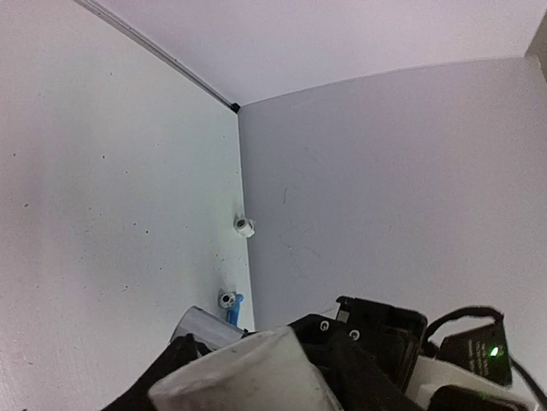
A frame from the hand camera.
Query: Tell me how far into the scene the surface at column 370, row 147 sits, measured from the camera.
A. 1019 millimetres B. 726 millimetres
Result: B
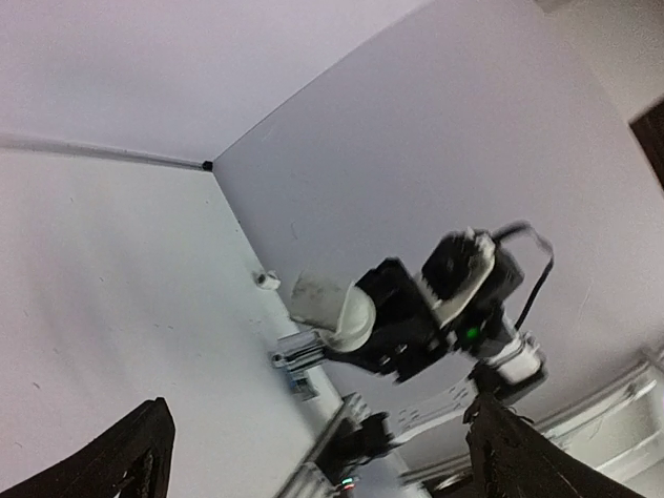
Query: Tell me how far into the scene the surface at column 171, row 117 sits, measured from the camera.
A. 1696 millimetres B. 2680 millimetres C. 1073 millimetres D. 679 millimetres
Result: D
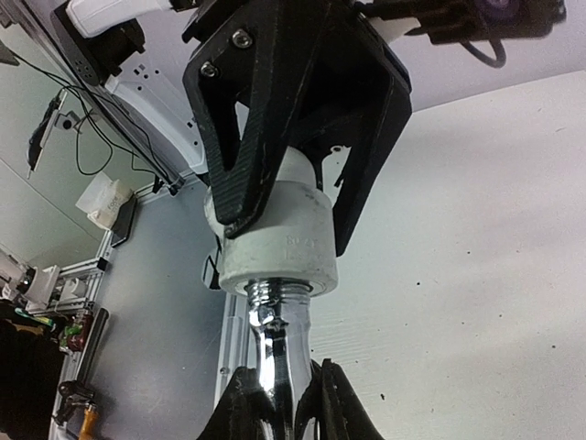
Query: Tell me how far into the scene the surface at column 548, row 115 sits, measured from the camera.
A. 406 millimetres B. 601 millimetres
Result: A
